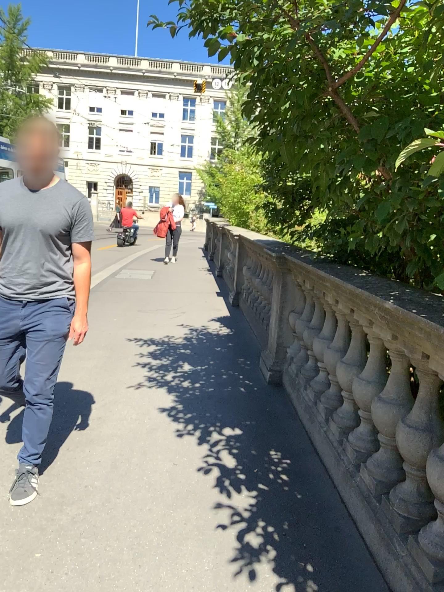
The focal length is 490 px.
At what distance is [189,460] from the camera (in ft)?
8.86

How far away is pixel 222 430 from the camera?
3.08m

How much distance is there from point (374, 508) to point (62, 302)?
1.67 metres

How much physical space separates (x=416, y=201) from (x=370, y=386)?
2.87ft

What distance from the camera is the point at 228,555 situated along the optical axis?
6.47 ft

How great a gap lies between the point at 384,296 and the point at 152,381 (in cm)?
238

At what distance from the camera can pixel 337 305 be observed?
2713mm

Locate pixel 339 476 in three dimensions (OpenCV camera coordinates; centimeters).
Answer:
(57, 89, 242)

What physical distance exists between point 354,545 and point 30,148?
86.6 inches

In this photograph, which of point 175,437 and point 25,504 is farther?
point 175,437

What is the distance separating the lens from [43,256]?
2309mm

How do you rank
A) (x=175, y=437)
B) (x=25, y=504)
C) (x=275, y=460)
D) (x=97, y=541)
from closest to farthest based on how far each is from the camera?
(x=97, y=541) < (x=25, y=504) < (x=275, y=460) < (x=175, y=437)

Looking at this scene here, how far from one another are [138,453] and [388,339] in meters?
1.53

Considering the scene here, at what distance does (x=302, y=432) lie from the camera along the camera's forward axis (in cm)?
309

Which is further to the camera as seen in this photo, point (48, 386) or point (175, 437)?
point (175, 437)

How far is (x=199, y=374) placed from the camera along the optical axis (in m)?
4.11

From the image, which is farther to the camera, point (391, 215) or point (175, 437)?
point (175, 437)

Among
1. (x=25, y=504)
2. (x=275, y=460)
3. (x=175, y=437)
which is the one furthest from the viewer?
(x=175, y=437)

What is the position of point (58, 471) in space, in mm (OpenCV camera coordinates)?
(-845, 908, 2527)

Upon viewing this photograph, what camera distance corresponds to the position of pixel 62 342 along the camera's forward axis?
92.0 inches

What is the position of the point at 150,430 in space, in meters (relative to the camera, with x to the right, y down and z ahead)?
(-0.45, 0.84, 3.05)

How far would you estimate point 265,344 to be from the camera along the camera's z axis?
4863mm

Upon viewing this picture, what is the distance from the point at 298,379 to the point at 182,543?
5.74 feet
